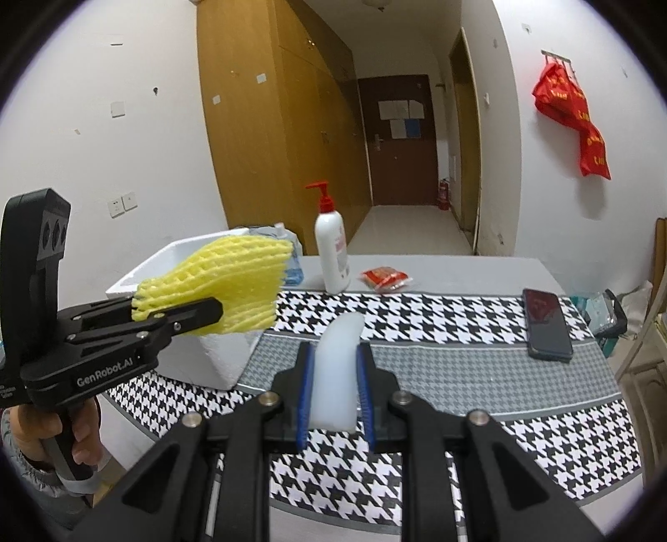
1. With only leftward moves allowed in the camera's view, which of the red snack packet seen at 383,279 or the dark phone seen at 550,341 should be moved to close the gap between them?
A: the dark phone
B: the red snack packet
A: the dark phone
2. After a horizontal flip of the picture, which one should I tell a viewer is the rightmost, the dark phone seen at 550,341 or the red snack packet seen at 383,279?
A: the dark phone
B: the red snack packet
B: the red snack packet
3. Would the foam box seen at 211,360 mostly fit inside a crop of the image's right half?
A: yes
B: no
B: no
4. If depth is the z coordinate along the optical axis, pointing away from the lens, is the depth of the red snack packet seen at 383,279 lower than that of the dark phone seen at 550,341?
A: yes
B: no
B: no
